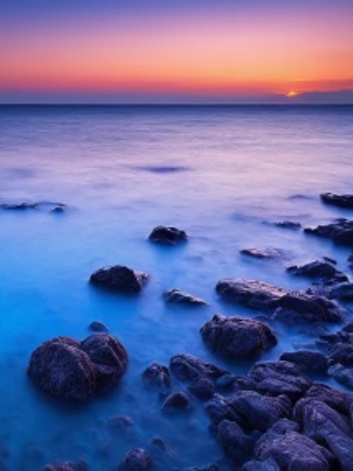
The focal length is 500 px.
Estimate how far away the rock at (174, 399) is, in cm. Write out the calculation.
Edges: (163, 402), (189, 402)
True size ≈ 28.5 cm
Size in pixels = 189 - 163 = 26 px
Distance = focal length · true size / size in pixels = 500 · 28.5 / 26 = 548.1 cm
